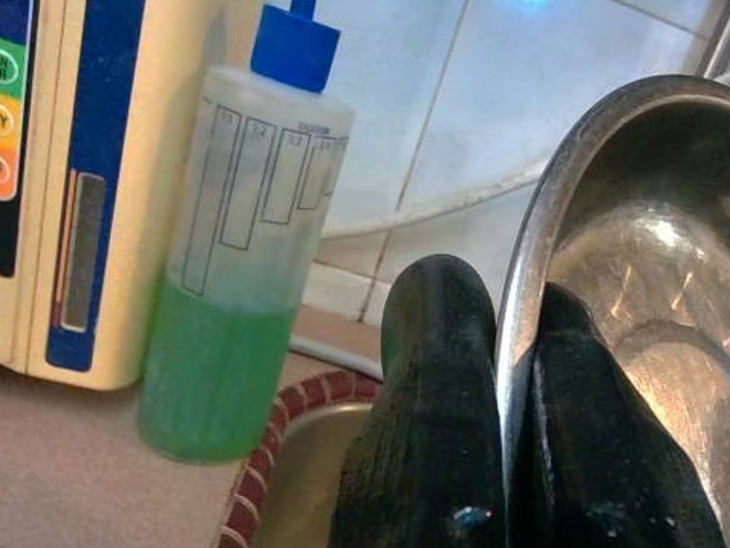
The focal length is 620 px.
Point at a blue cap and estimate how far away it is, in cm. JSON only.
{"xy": [296, 46], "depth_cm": 23.2}
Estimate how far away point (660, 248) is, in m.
0.169
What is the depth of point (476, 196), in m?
0.425
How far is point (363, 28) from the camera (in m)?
0.390
